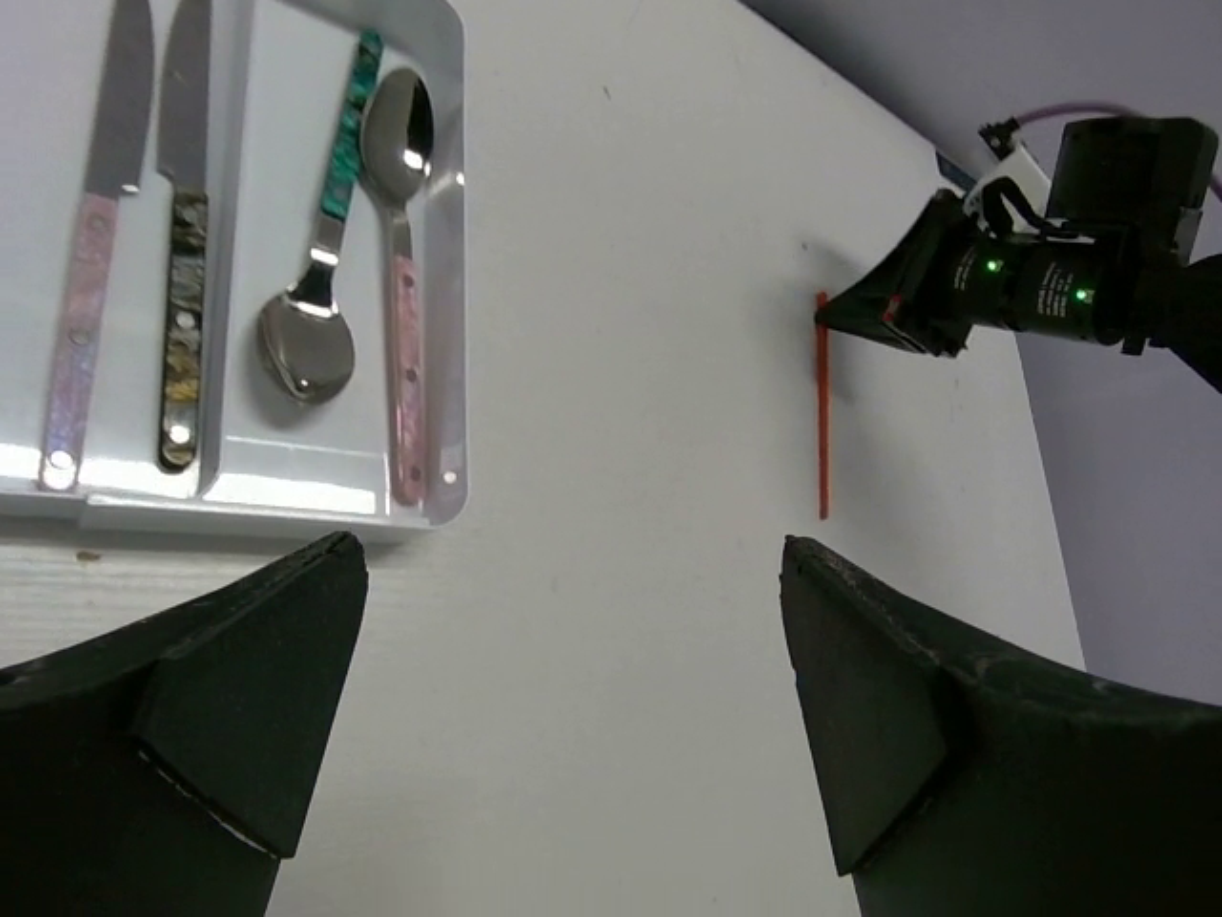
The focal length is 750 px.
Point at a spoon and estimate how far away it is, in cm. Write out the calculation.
Position in the image: (396, 132)
Edges: (397, 69), (397, 501)
Apparent size = 501 − 69 = 432 px
True size ≈ 20.7 cm
Depth = focal length × true size / apparent size = 750 × 20.7 / 432 = 35.9 cm
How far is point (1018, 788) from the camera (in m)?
0.06
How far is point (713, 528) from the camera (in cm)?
46.2
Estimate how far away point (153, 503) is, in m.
0.25
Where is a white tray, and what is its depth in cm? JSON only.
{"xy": [281, 469], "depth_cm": 30.8}
